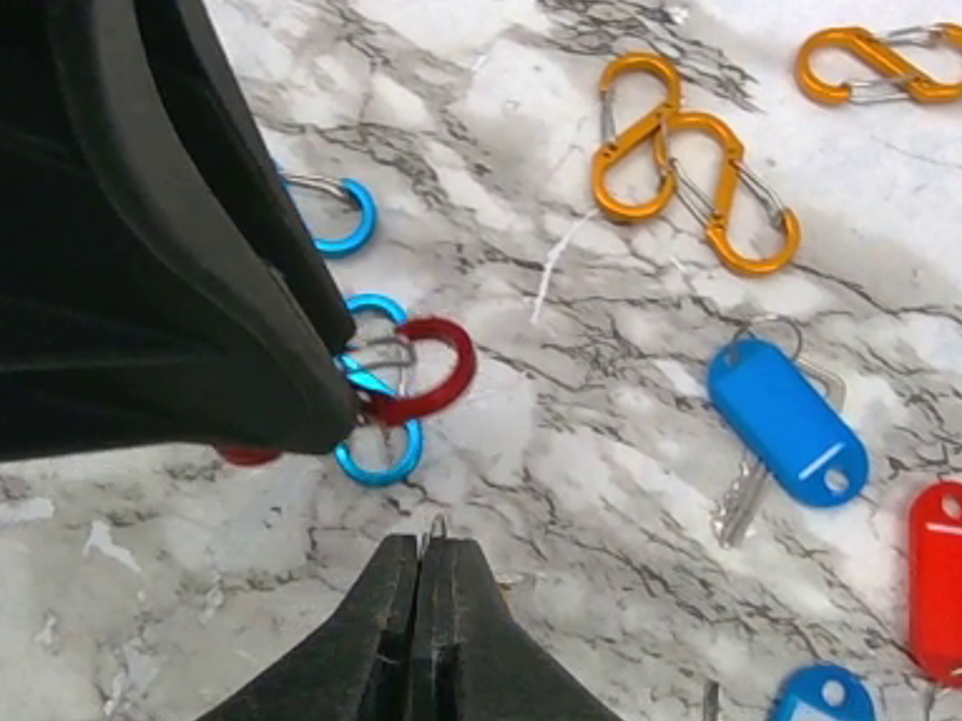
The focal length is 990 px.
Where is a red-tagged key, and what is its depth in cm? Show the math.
Pixel: (955, 641)
Opposite edges: (954, 483), (954, 687)
Span in pixels = 687 - 483 = 204 px
Physical span ≈ 4.8 cm
Depth = focal length · physical span / span in pixels = 990 · 4.8 / 204 = 23.3 cm
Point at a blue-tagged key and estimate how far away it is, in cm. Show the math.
Pixel: (759, 390)
Opposite edges: (725, 350), (851, 497)
Span in pixels = √((851 - 725)² + (497 - 350)²) = 194 px
Physical span ≈ 4.7 cm
Depth = focal length · physical span / span in pixels = 990 · 4.7 / 194 = 24.0 cm
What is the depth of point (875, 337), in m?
0.25
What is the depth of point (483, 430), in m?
0.25
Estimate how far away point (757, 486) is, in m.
0.24
